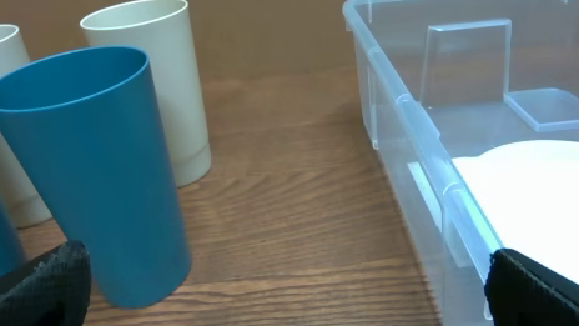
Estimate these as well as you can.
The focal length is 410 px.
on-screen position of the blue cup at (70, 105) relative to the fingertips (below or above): above
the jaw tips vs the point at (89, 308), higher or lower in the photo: higher
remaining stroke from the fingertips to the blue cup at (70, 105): 0.111 metres
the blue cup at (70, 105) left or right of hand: left
